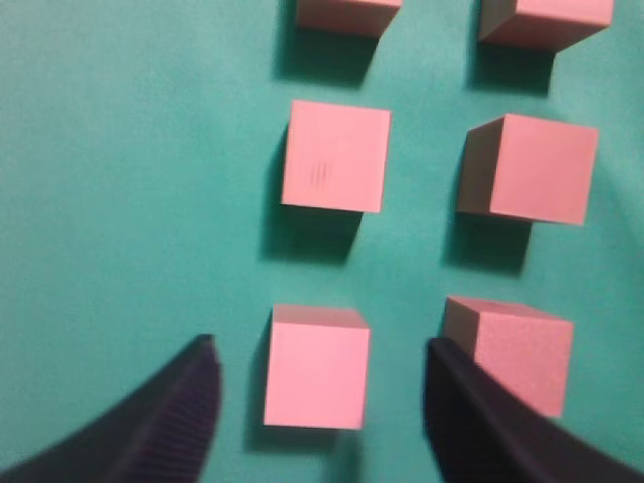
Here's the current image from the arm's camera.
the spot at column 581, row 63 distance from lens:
18 centimetres.
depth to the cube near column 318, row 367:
15 centimetres.
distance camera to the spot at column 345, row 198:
15 centimetres.
